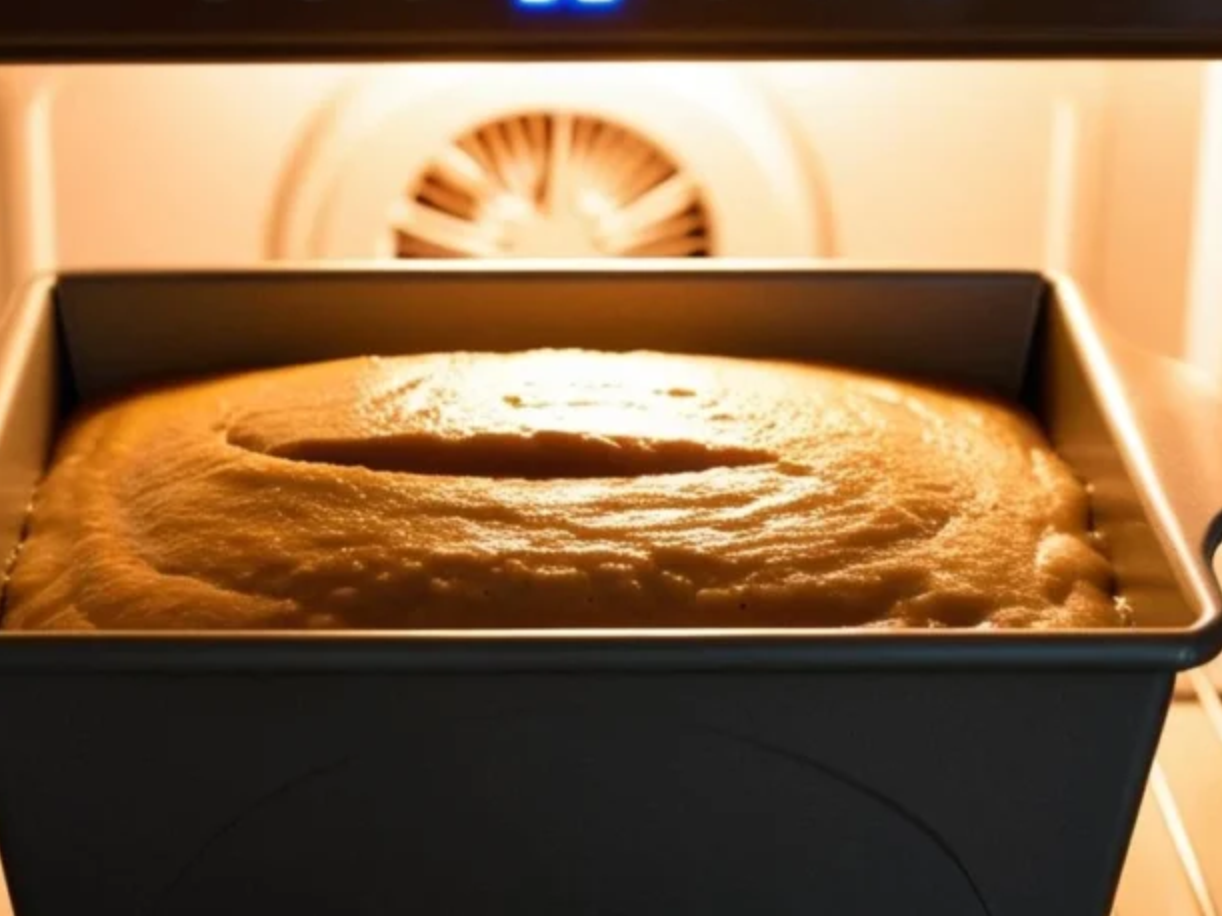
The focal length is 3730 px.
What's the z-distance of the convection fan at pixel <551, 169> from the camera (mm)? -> Roughly 940 millimetres from the viewpoint.
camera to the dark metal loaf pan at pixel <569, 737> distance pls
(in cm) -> I'd estimate 72.3 centimetres.
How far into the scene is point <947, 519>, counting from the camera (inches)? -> Roughly 31.8 inches from the viewpoint.
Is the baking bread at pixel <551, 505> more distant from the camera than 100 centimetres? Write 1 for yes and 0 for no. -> 0
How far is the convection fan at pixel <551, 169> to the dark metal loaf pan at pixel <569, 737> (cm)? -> Looks like 25.7 centimetres.
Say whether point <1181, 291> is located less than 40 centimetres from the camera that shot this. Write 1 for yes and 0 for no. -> 0
